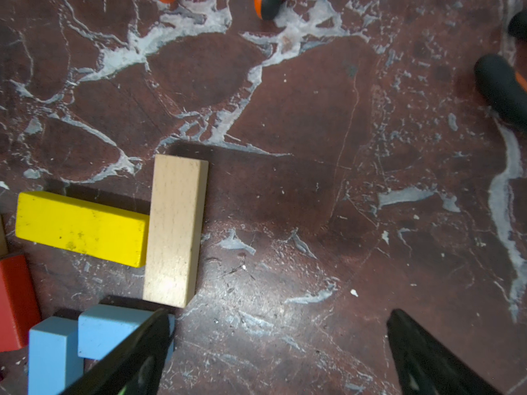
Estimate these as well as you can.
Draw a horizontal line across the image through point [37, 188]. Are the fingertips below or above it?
Below

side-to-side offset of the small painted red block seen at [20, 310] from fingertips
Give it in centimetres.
Left 18.7cm

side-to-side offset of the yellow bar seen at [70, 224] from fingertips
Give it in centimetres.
Left 13.8cm

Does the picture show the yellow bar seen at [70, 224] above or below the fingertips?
Above

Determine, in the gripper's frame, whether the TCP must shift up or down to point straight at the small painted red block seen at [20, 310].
Down

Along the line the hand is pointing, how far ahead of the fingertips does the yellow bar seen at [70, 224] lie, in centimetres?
5.9cm

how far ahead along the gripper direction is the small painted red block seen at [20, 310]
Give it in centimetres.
4.4cm

